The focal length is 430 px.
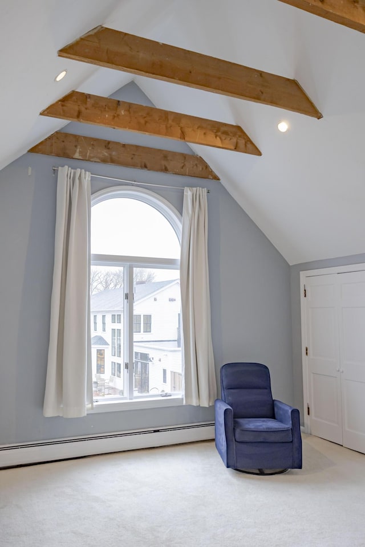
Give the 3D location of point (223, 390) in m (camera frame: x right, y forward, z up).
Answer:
(0.42, 4.34, -1.19)

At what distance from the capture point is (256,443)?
142 inches

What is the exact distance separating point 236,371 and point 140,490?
154 centimetres

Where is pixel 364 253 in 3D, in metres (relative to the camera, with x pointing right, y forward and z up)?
(1.83, 4.28, 0.20)

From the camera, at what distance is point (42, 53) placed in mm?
2340

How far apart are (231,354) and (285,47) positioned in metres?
3.16

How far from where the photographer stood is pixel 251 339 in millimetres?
5039

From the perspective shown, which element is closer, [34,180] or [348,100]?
[348,100]

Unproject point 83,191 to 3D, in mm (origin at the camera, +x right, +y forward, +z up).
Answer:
(-974, 4188, 806)

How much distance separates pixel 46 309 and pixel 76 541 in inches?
80.8

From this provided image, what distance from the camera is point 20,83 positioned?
8.16ft

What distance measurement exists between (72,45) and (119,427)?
3.41 m

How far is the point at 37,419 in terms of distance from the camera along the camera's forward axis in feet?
12.9

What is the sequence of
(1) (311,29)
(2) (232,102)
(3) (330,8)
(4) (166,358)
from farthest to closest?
(4) (166,358)
(2) (232,102)
(1) (311,29)
(3) (330,8)

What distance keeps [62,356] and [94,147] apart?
84.0 inches

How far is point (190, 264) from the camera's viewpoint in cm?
465

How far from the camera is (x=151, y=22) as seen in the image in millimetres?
3533

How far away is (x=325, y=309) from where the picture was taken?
476 cm

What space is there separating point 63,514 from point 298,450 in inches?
76.6

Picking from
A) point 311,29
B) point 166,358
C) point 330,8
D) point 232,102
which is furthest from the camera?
point 166,358

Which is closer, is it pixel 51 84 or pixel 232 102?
pixel 51 84

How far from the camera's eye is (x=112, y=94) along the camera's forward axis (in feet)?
15.0
